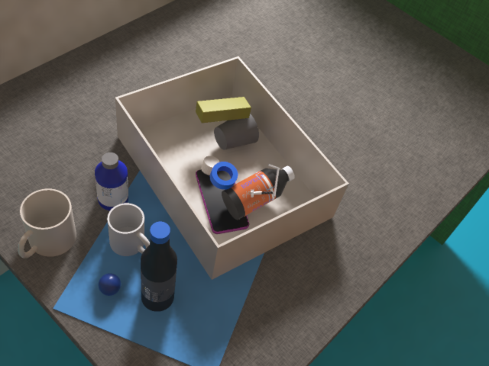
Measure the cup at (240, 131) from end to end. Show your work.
Real span ≈ 9.5 cm
Edge pixels: (215, 139), (257, 126)
Span in the image = √((257 - 215)² + (139 - 126)²) = 44 px
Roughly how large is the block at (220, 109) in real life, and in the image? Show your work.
Real span ≈ 11.5 cm
Edge pixels: (196, 112), (249, 106)
Span in the image = √((249 - 196)² + (112 - 106)²) = 53 px
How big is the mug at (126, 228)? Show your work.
Real span ≈ 10.1 cm
Edge pixels: (121, 203), (132, 255)
Span in the image = √((132 - 121)² + (255 - 203)²) = 53 px
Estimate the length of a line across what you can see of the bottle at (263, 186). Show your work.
Real span ≈ 15.2 cm
Edge pixels: (226, 207), (292, 171)
Span in the image = √((292 - 226)² + (207 - 171)²) = 75 px
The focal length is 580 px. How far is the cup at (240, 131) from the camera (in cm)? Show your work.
Distance = focal length · real span / span in the image = 580 · 9.5 / 44 = 125.2 cm
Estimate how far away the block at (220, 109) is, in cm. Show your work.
Distance = focal length · real span / span in the image = 580 · 11.5 / 53 = 125.8 cm
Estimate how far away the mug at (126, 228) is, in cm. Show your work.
Distance = focal length · real span / span in the image = 580 · 10.1 / 53 = 110.5 cm
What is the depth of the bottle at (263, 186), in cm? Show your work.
Distance = focal length · real span / span in the image = 580 · 15.2 / 75 = 117.5 cm
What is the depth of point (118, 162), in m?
1.078
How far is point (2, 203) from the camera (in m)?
1.136
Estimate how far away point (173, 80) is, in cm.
123.2
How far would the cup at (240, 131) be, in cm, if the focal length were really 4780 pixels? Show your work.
Distance = focal length · real span / span in the image = 4780 · 9.5 / 44 = 1032.0 cm
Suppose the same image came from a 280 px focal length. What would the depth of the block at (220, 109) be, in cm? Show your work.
Distance = focal length · real span / span in the image = 280 · 11.5 / 53 = 60.8 cm
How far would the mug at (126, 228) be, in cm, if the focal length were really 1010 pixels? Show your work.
Distance = focal length · real span / span in the image = 1010 · 10.1 / 53 = 192.5 cm
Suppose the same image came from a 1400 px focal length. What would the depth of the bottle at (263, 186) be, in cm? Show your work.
Distance = focal length · real span / span in the image = 1400 · 15.2 / 75 = 283.7 cm
